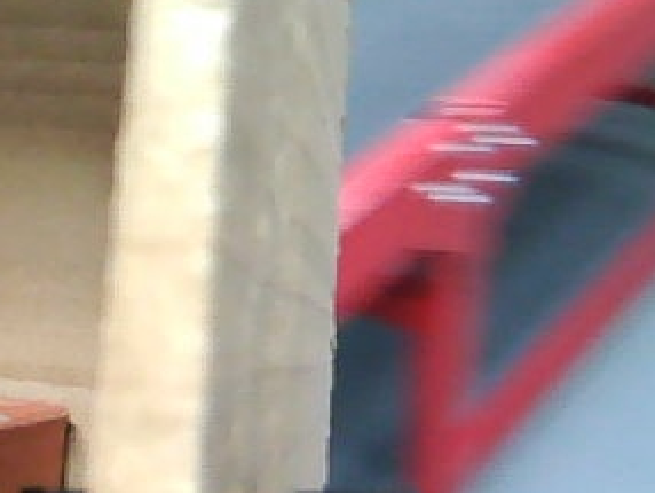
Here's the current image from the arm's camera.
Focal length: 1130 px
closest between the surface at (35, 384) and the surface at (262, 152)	The surface at (262, 152).
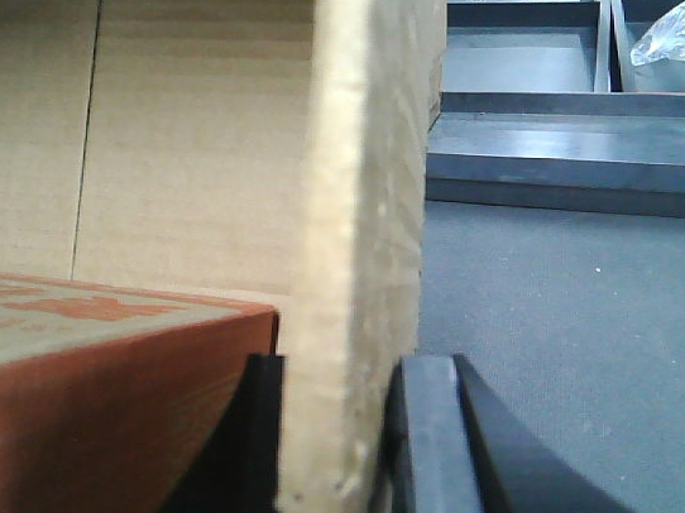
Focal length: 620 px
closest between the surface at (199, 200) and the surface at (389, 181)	The surface at (389, 181).
